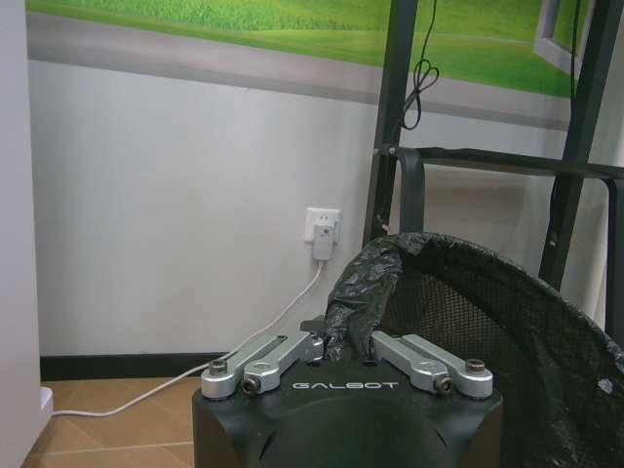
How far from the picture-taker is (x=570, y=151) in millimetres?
950

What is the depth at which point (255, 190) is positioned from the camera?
35.24 inches

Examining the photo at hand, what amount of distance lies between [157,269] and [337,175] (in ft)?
1.571

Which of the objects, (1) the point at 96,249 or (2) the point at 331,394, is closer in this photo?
(2) the point at 331,394

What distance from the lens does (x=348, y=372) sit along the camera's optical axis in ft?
0.504

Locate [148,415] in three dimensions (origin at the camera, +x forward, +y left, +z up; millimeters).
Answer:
(791, 343, -367)

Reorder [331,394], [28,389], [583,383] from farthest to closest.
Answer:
[28,389]
[583,383]
[331,394]

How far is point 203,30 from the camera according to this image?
31.50 inches

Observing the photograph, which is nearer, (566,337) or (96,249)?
(566,337)

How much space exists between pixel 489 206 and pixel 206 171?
0.750 m

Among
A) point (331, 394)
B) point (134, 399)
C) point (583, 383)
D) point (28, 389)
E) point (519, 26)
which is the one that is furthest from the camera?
point (519, 26)

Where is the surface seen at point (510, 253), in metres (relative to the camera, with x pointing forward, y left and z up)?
(1.090, -0.564, -0.038)

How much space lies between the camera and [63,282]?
0.841 metres

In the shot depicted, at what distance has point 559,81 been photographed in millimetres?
1016

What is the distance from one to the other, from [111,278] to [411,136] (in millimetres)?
788

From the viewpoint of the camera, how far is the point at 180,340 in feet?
3.049

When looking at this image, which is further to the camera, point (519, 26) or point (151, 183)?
point (519, 26)

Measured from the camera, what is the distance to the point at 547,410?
265 mm

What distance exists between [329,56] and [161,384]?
0.856 m

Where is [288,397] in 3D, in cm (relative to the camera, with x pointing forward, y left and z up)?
(13.4, 0.9, -5.5)

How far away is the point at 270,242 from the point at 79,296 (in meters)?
0.446

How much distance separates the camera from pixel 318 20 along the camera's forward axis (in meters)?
0.848

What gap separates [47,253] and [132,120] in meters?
0.343
